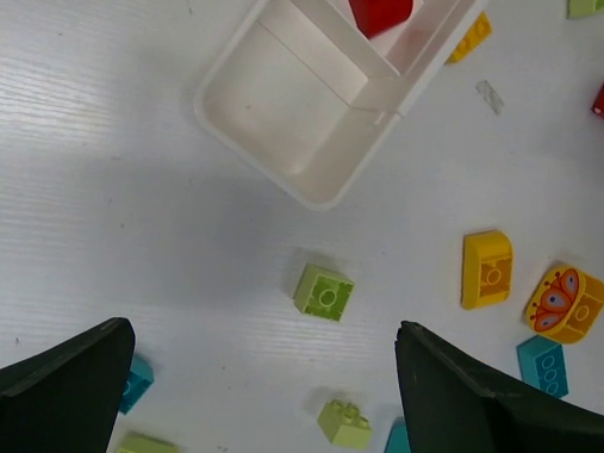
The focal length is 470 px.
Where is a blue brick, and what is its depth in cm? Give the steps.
Location: (541, 357)
Edges: (520, 371), (565, 364)
Size in pixels = √((565 - 520)² + (371 - 364)²) = 46 px
Physical size ≈ 3.9 cm
Distance from the camera = focal length · physical size / size in pixels = 470 · 3.9 / 46 = 39.8 cm
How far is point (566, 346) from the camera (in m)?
0.451
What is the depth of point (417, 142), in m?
0.336
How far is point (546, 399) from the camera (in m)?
0.083
